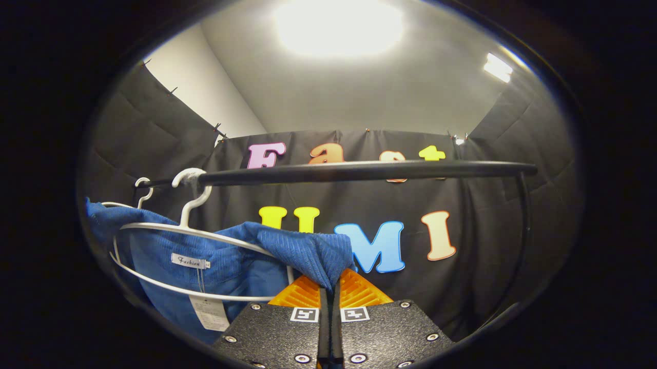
Query: Which one is more distant from the lens: the spot at (410,209) or the spot at (211,154)?
a) the spot at (410,209) b) the spot at (211,154)
Result: b)
Query: the depth at the spot at (300,228)?
a) 380 mm b) 760 mm
Result: b)
Query: How far is the spot at (300,228) located from the spot at (410,209)?
a) 866 mm b) 363 mm c) 560 mm d) 235 mm
Result: c)
Query: Judge whether the spot at (353,201) lies more than 350 mm away from the camera.
a) No b) Yes
Result: b)
Query: Distance of the spot at (355,85) from the lens?
a) 8260 mm b) 1772 mm c) 3826 mm d) 821 mm
Result: b)
Query: How far does the spot at (443,163) lie from the point of view of this shot?
a) 118 mm b) 66 mm
Result: a)
Query: If you measured straight from the spot at (443,163) to the spot at (353,201) with a ruler, what would you get?
a) 1447 mm b) 705 mm
Result: b)
